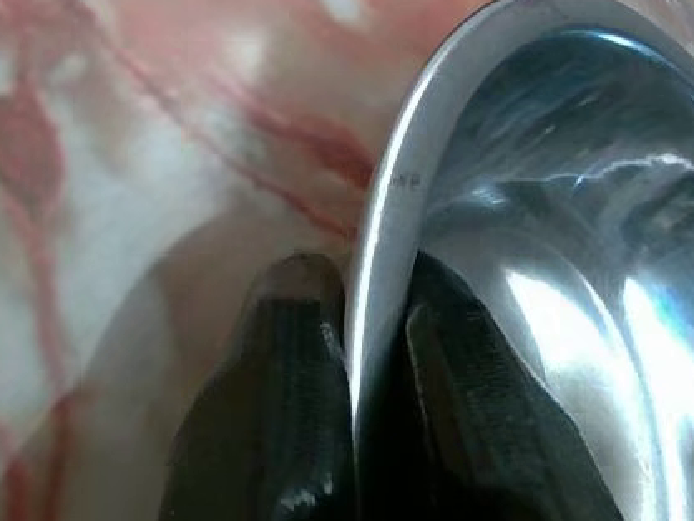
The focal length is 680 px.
Q: distance between pixel (326, 25) and pixel (610, 465)? I need it in centimetres.
12.4 cm
Is the gap between the camera and pixel (610, 465) smaller than 10 cm? True or false?
false
ok so the bowl at (593, 327) and pixel (140, 115), which one is further away from the camera in this shot
the bowl at (593, 327)
Could you work out the distance between pixel (83, 518) and the bowl at (593, 327)? I need it in centimetres.
12.8 cm
